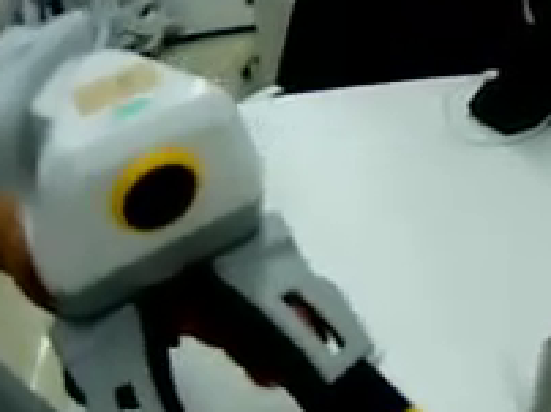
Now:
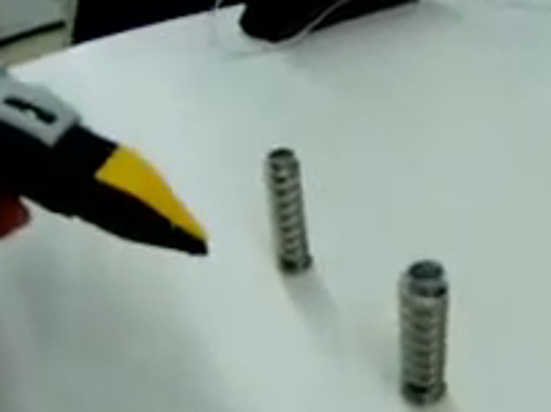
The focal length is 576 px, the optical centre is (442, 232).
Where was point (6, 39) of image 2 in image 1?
[198, 35]
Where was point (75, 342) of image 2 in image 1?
out of view
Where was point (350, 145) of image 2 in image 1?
out of view
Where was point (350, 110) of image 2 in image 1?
out of view
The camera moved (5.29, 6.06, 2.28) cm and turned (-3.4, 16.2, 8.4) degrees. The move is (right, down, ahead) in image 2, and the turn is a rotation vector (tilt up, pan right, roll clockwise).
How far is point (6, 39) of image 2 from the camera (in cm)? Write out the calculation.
Match in image 1: (198, 35)
Lens distortion: too large to triangulate
Depth by eye ≈ 342.1 cm
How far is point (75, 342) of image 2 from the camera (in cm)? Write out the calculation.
Match in image 1: out of view, so can't triangulate
Depth by eye ≈ 20.8 cm
